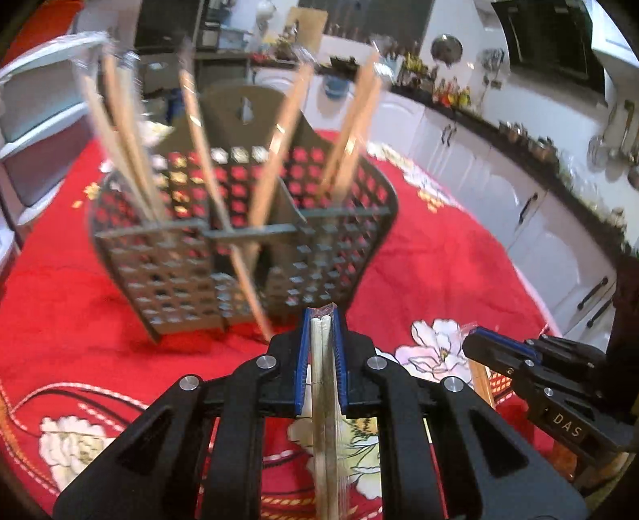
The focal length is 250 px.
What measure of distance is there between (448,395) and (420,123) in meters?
1.888

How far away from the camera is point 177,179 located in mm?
151

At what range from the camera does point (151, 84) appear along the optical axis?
814 mm

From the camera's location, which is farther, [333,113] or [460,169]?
[333,113]

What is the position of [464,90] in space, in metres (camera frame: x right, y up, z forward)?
(1.235, 1.429, 1.486)

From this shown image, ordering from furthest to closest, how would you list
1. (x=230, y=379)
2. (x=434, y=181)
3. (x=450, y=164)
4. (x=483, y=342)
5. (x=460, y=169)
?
(x=450, y=164)
(x=460, y=169)
(x=434, y=181)
(x=483, y=342)
(x=230, y=379)

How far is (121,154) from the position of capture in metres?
0.109

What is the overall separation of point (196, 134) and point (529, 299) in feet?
1.510

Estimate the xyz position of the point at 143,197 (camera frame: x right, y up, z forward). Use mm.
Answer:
(-116, 41, 131)

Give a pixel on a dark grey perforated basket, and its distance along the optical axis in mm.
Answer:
(171, 272), 125 mm

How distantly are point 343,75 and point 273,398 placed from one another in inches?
68.62

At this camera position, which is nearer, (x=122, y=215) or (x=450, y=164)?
(x=122, y=215)

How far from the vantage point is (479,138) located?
0.897 metres

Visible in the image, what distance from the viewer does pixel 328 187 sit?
186 millimetres

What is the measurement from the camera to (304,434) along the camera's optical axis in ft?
0.446

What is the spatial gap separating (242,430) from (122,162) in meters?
0.157

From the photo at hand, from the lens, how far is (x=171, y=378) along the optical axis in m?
0.142

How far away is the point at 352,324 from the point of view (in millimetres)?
212
